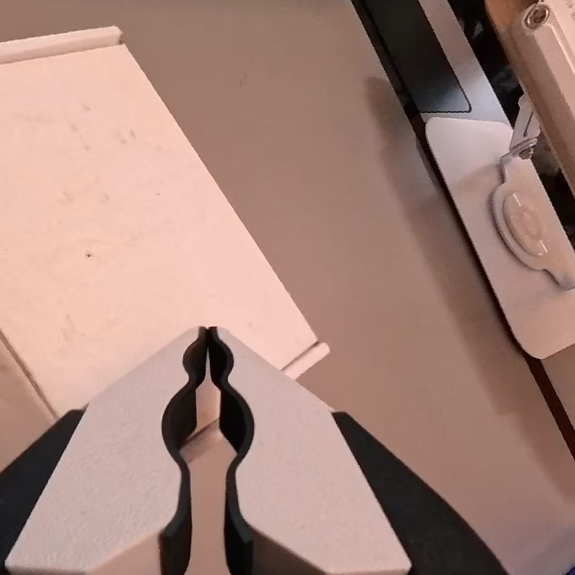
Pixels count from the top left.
Camera-to-spot at 154,367 range? 10.2 centimeters
Kindly provide the distance between the spot at 484,32 and the spot at 155,10. 235.5 centimeters
Give me the depth of the spot at 331,374. 25.5 centimeters
Depth of the spot at 155,10 from the viewer? 29.2 centimeters
